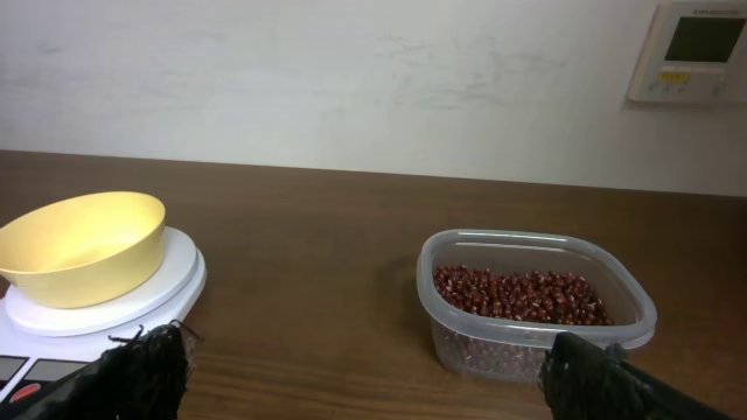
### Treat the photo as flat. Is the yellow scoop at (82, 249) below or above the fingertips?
above

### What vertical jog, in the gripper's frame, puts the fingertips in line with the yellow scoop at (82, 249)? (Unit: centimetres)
10.2 cm down

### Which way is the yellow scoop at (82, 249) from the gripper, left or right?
left

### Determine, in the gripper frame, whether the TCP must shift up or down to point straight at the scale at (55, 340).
down

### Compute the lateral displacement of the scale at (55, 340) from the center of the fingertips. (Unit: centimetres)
23.3 cm to the left

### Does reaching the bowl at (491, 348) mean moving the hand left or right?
right

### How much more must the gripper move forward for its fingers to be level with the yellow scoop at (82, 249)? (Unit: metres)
0.221 m

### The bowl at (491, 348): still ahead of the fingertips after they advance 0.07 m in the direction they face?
yes

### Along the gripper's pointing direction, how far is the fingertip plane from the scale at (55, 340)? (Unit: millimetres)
138 mm

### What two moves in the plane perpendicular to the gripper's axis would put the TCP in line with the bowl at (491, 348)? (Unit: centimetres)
8.2 cm to the right, 12.1 cm down

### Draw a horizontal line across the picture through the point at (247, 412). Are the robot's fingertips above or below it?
above

